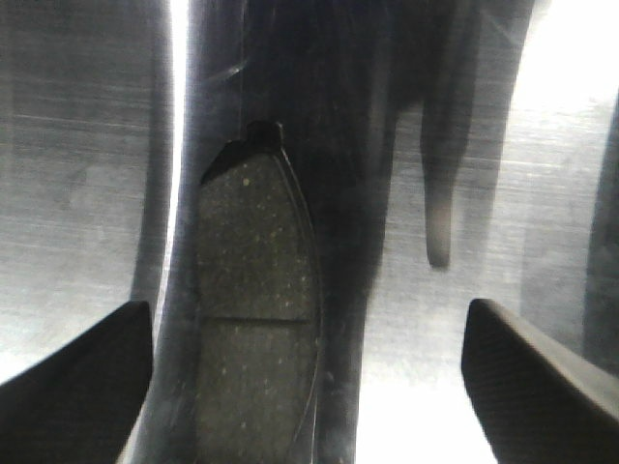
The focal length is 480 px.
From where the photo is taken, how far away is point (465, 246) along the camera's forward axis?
14.4 centimetres

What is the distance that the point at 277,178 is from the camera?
13.5cm

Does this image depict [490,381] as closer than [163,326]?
Yes

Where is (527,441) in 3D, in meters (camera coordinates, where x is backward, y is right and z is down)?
(-0.091, 0.041, 0.042)

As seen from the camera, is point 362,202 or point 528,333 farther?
point 362,202

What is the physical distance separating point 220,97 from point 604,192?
0.377 ft

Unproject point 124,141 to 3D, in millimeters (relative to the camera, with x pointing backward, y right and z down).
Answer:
(-145, -56, -23)

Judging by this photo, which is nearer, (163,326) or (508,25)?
(508,25)

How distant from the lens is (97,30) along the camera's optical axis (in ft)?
0.462

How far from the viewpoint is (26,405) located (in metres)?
0.072

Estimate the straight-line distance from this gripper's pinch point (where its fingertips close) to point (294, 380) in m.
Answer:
0.029

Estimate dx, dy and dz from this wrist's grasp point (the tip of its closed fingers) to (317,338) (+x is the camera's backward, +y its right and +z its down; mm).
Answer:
(-20, 3, 6)

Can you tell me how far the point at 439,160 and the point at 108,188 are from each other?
100mm

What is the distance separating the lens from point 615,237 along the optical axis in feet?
0.460

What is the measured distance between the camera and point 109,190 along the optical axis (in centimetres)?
14.8

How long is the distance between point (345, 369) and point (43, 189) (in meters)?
0.110

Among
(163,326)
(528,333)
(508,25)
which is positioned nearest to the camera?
(528,333)

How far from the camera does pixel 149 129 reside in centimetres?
14.4

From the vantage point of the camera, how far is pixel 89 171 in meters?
0.147

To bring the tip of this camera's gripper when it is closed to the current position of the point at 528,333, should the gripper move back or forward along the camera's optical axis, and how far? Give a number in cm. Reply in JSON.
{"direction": "back", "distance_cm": 2.1}

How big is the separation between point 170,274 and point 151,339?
36mm

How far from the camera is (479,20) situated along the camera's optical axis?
0.134 m

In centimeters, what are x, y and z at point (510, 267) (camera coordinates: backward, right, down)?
(-14.4, 6.0, 1.5)

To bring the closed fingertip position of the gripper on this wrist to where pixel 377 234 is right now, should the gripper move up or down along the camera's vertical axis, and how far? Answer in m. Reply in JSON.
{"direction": "up", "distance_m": 0.025}

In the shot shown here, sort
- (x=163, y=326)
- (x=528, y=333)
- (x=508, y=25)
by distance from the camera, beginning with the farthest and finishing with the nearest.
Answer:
(x=163, y=326) > (x=508, y=25) > (x=528, y=333)

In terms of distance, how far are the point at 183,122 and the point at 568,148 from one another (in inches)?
4.42
